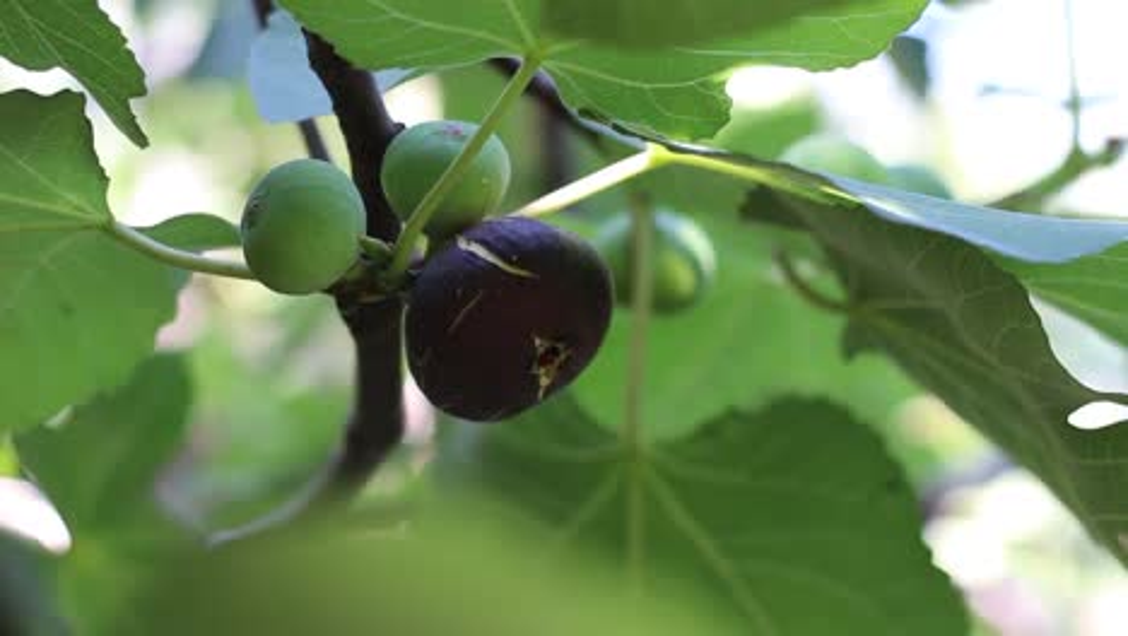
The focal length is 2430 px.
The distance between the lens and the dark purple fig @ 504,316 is 20.2 inches.
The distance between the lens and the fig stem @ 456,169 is 20.2 inches.
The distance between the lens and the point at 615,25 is 16.0 inches.
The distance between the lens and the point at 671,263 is 28.7 inches.
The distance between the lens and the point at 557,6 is 16.3 inches.
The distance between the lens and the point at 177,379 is 29.6 inches.
